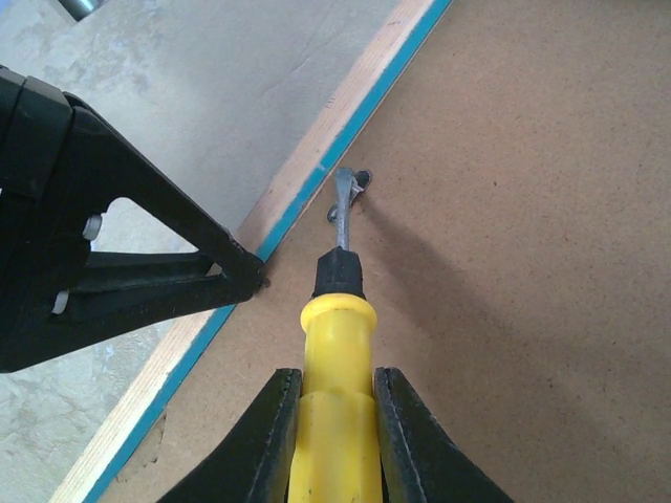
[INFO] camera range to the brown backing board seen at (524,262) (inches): 5
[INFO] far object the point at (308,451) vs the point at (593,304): point at (593,304)
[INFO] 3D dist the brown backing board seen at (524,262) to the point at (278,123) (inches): 5
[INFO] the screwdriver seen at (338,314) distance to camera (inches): 4
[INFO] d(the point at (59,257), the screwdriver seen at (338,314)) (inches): 3
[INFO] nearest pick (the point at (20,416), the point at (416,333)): point at (416,333)
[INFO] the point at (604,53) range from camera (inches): 5
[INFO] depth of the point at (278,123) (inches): 8
